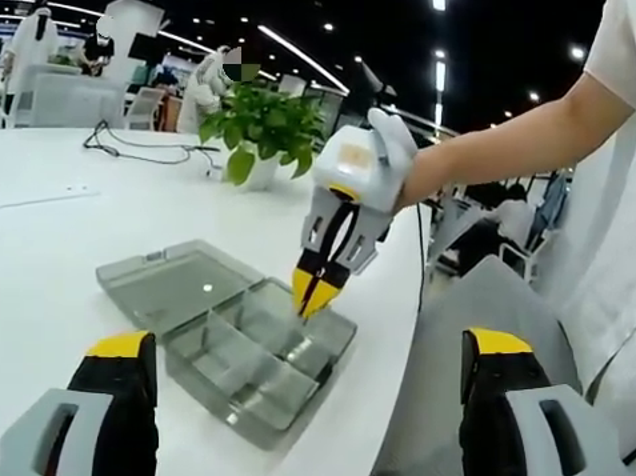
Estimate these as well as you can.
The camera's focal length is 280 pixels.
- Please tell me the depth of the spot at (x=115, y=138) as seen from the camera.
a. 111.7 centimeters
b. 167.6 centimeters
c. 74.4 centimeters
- c.
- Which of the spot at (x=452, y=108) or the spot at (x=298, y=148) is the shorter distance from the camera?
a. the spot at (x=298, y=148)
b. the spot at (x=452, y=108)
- a.
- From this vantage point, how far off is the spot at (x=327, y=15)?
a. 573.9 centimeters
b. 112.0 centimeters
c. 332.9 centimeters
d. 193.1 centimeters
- c.
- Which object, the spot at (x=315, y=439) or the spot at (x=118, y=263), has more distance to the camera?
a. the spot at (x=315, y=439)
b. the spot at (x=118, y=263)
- b.
